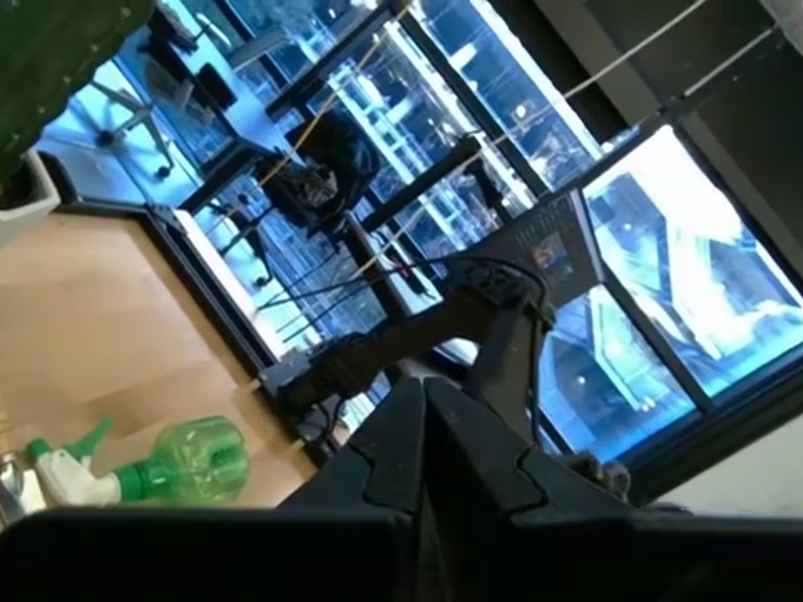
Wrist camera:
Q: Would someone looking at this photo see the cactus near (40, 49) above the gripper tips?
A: Yes.
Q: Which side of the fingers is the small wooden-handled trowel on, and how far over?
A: Estimate: 274 mm to the left.
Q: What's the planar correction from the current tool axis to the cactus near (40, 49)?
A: It's 223 mm to the left and 93 mm up.
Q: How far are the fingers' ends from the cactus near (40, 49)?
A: My estimate: 374 mm.
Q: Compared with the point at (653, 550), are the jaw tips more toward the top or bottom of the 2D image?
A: The jaw tips are closer to the top edge than the point at (653, 550).
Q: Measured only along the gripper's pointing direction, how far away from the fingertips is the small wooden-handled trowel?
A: About 233 mm.
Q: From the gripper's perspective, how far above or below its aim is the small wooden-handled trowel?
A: 207 mm down.
